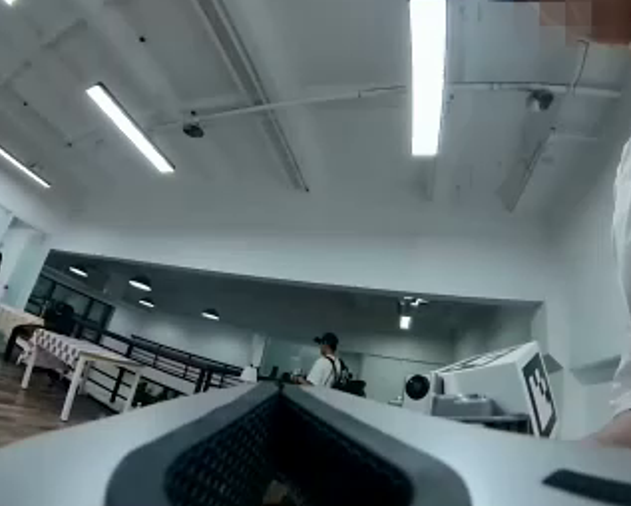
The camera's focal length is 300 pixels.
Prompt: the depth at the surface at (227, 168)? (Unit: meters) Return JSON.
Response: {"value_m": 3.844}

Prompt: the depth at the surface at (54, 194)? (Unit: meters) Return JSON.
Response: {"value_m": 4.458}

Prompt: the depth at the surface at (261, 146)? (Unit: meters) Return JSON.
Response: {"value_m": 3.361}

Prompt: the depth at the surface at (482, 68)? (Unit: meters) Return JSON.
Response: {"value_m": 1.949}

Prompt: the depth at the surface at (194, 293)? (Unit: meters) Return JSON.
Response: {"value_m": 4.827}

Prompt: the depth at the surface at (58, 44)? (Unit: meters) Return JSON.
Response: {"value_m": 2.181}

